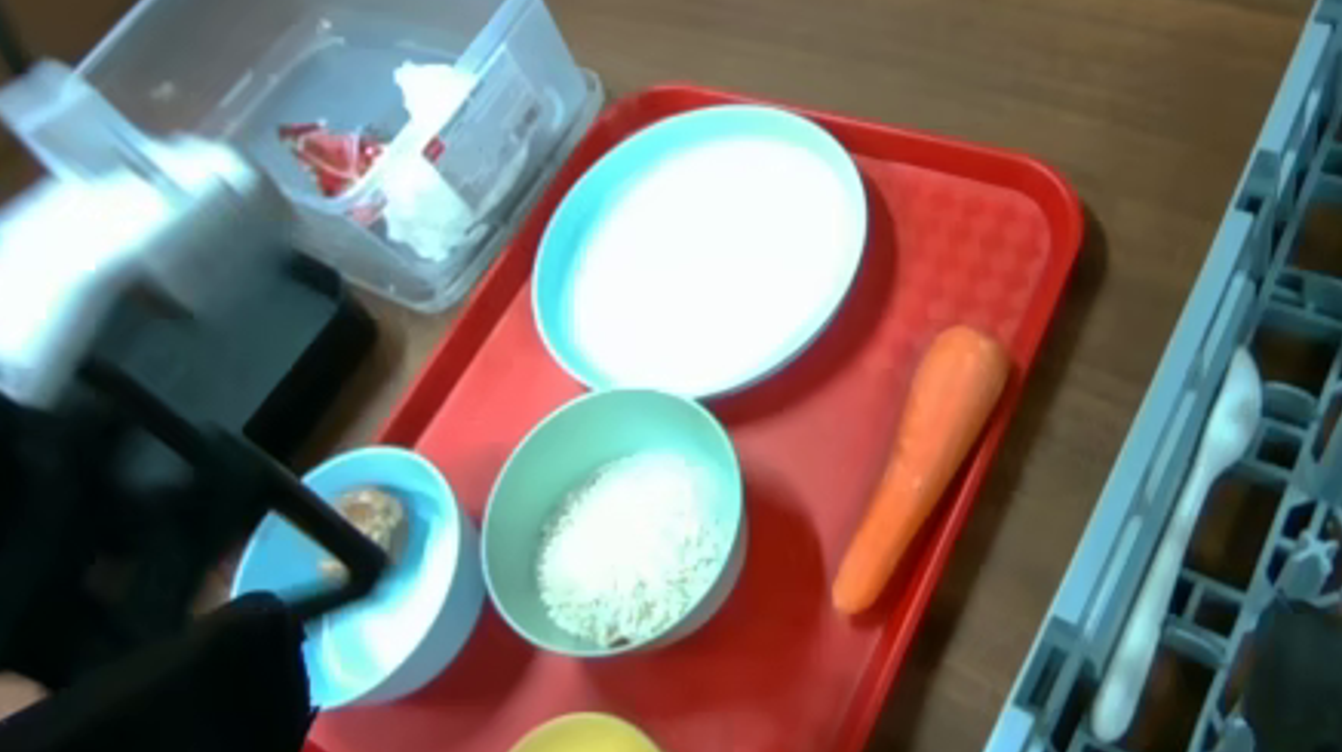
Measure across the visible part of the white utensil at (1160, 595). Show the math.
Physical size ≈ 14.9 cm
Opposite edges: (1102, 739), (1254, 367)
Size in the image = sqrt((1254 - 1102)^2 + (739 - 367)^2) = 402 px
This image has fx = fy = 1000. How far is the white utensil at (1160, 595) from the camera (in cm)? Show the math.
Distance = focal length * physical size / size in the image = 1000 * 14.9 / 402 = 37.1 cm
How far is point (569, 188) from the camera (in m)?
0.589
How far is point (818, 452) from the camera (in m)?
0.457
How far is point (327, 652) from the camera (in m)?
0.463
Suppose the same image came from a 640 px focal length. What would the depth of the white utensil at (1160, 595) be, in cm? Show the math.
Distance = focal length * physical size / size in the image = 640 * 14.9 / 402 = 23.7 cm
